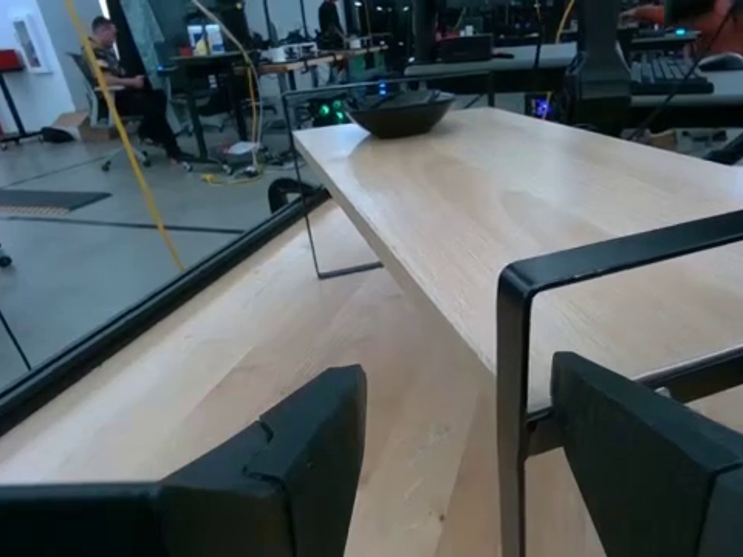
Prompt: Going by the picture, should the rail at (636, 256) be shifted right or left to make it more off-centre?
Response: right

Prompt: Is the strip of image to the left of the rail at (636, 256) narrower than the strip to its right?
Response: no

